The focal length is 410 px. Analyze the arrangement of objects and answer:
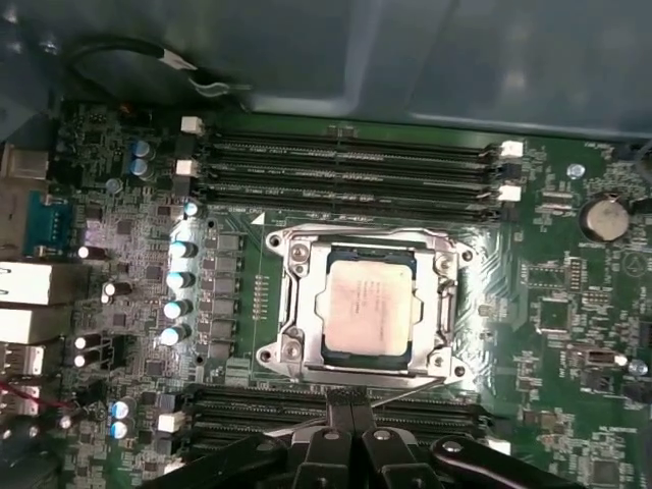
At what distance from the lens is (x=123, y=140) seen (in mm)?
200

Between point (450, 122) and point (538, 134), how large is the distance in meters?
0.048

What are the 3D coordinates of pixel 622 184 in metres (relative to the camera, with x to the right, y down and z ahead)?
(0.150, -0.032, 0.201)

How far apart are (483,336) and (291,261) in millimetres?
100

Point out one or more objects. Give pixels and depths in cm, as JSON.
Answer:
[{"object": "cpu", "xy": [366, 304], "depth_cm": 18.9}, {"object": "green motherboard", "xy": [571, 307], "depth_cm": 19.7}]

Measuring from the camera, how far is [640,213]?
0.199 meters

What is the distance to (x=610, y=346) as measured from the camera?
19.7 centimetres

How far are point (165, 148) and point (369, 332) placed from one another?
0.134 m

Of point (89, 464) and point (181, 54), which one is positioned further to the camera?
point (89, 464)

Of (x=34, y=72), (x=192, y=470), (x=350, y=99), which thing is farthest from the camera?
(x=350, y=99)

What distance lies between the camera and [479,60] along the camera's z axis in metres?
0.141

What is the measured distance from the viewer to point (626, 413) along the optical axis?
0.641 ft

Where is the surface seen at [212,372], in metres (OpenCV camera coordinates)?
(-0.054, 0.060, 0.195)

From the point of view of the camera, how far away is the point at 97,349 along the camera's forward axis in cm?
19.0

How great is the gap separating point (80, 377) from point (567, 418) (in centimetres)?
23.8

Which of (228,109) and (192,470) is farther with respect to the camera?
(228,109)

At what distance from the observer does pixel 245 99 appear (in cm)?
19.5

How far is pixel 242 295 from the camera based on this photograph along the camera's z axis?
196 mm
